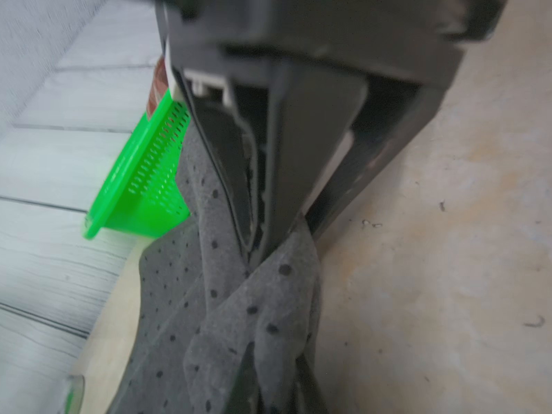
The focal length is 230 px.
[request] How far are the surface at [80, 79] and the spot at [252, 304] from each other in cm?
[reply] 59.8
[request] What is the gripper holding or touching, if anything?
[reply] The gripper is pinching a piece of grey cloth with dark dots.
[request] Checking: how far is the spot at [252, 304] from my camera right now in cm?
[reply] 8.7
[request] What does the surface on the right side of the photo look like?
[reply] A beige, mottled surface with small dark specks
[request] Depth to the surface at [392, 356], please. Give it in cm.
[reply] 9.3
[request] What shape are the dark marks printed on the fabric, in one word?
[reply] Round
